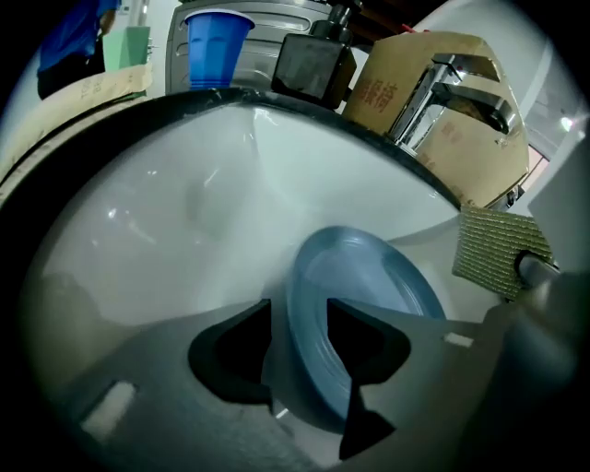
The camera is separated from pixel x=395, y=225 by 8.3 inches.
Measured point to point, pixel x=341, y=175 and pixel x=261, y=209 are 4.2 inches apart.
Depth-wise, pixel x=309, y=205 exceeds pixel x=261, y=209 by 1.2 inches.
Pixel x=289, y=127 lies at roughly 4.9 inches from the camera.
